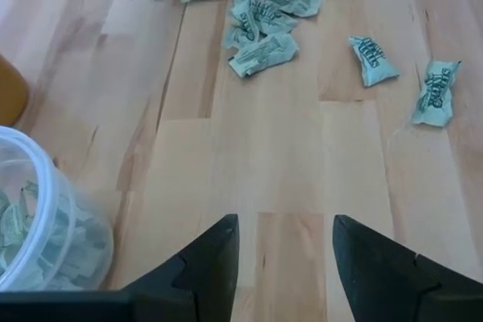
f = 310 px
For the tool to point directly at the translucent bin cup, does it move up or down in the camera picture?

down

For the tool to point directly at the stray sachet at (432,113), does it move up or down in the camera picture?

up

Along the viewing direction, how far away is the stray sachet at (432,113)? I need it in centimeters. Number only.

22.2

